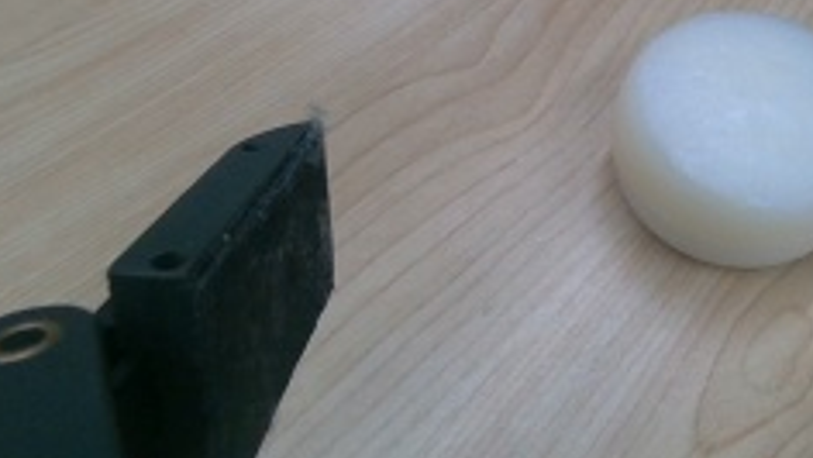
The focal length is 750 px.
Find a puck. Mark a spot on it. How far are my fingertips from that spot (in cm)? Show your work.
Where the fingertips would meet: at (577, 174), depth ≈ 11.4 cm
Puck: at (742, 136), depth ≈ 17.5 cm
Ahead = object depth - fingertip depth = 17.5 - 11.4 = 6.1 cm
Right of the fingertips ≈ 4.4 cm
Down from the fingertips ≈ -0.5 cm
Straight-line distance = √(ahead² + right² + down²) = √(6.1² + 4.4² + (-0.5)²) = 7.5 cm
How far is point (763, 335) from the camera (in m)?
0.184
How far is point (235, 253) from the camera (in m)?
0.072
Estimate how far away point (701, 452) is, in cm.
16.9
